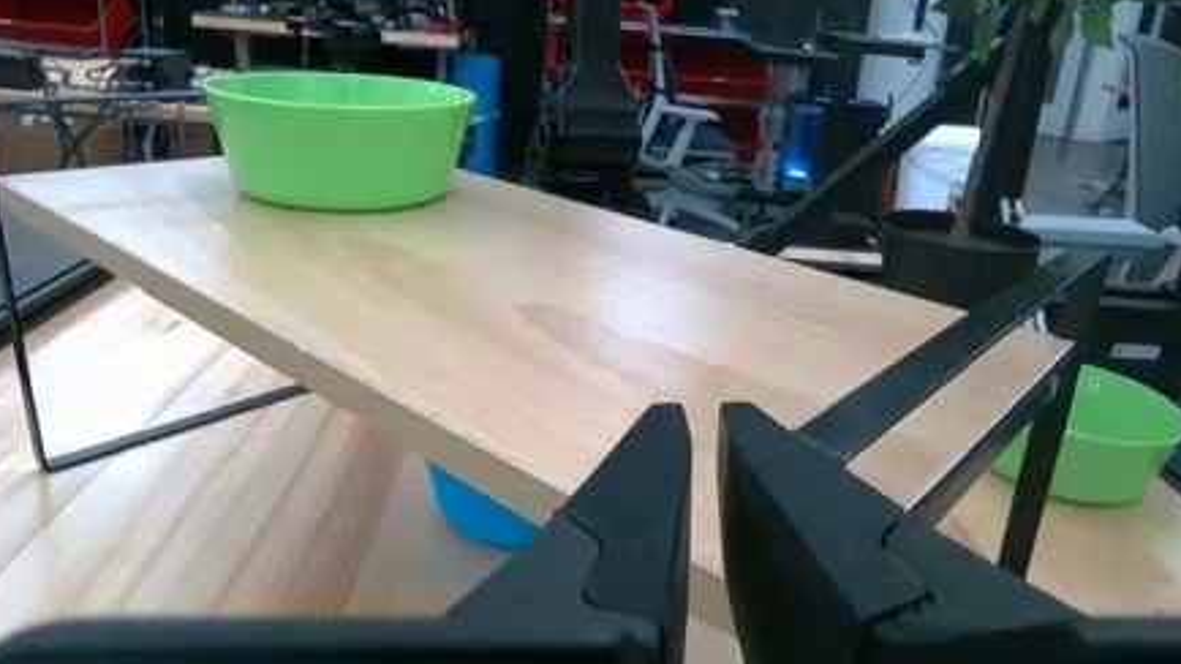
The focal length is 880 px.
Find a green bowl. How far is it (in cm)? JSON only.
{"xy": [338, 140], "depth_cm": 36.3}
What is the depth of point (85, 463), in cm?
46.3
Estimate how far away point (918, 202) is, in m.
0.780
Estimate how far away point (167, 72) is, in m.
1.843
